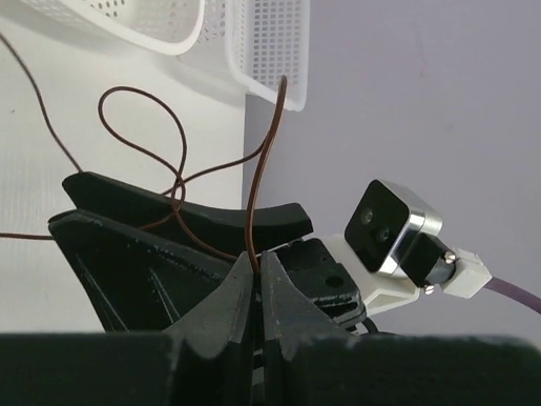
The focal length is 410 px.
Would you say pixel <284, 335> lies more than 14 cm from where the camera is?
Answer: no
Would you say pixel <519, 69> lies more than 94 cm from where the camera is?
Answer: no
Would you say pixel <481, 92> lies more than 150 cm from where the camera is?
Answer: no
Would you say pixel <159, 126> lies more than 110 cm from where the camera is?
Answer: no
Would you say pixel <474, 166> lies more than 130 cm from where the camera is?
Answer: no
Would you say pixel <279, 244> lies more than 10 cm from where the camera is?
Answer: yes
